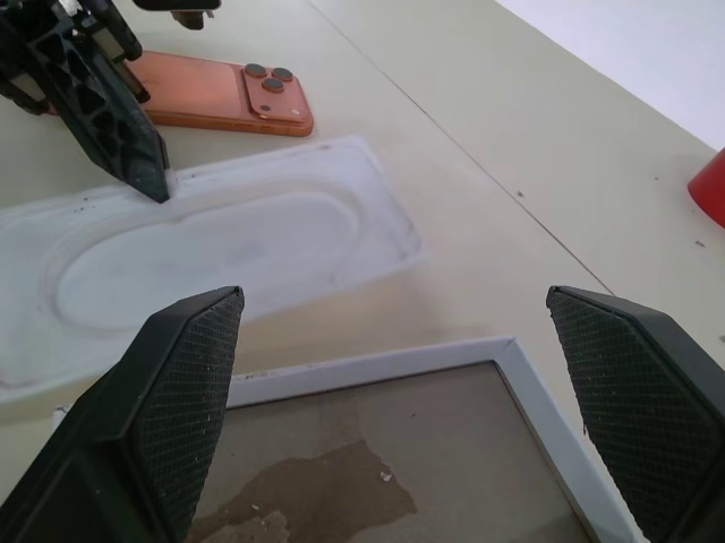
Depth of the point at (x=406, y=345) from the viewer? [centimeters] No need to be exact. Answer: 21 centimeters.
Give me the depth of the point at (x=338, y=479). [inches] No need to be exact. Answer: 6 inches.
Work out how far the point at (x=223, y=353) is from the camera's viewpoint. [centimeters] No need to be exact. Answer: 9 centimeters.
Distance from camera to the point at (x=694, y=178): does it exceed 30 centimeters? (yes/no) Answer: Yes.
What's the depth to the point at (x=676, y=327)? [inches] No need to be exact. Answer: 3 inches.
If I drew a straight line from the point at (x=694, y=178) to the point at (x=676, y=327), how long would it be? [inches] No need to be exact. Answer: 18 inches.
